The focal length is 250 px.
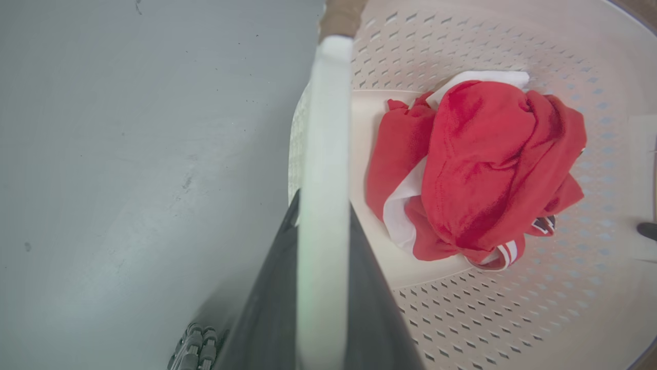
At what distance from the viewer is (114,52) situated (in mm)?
377

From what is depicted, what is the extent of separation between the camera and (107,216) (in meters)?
0.375

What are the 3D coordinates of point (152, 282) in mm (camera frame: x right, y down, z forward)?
(-284, 172, 399)

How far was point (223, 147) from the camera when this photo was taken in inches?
16.26

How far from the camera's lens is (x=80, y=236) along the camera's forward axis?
1.209 feet

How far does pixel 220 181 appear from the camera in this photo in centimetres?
41.6

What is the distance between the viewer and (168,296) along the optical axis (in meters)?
0.407

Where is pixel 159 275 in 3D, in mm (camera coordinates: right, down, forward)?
(-273, 160, 401)

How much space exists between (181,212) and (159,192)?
46 mm

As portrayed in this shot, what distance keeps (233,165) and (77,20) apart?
326mm

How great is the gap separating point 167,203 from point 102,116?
16.5cm

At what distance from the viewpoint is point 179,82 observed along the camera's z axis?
39.5 centimetres

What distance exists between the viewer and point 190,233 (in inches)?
16.11

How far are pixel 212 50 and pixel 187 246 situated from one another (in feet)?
1.070

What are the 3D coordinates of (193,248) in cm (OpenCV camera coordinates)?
(-22.1, 11.8, 41.2)

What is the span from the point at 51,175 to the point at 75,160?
0.135 ft

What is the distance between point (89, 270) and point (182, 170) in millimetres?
211

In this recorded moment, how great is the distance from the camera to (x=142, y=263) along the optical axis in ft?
1.289
